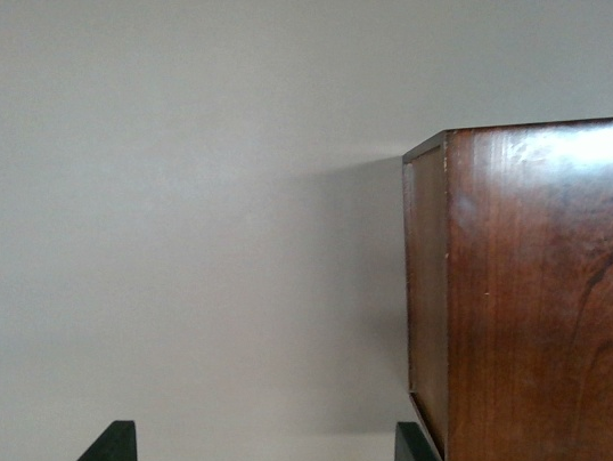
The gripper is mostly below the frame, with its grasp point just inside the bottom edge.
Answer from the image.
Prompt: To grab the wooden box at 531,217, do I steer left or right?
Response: right

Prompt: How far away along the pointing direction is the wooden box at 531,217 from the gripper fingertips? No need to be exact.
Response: approx. 0.25 m

